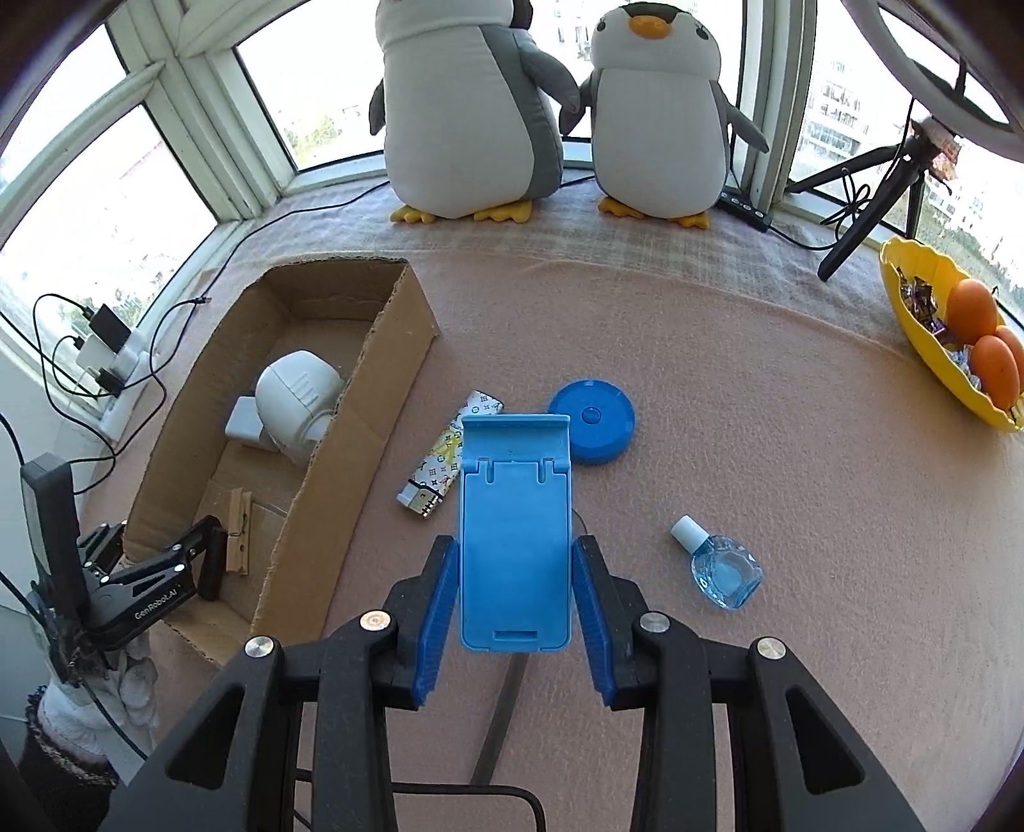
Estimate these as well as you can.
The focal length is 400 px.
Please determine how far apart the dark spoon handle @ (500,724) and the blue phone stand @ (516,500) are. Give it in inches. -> ~5.1 inches
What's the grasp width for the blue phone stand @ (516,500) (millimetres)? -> ~35 millimetres
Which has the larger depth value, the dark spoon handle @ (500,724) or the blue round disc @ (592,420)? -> the blue round disc
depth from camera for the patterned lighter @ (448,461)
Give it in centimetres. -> ~21.9 centimetres
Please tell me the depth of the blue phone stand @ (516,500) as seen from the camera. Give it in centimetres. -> ~12.2 centimetres
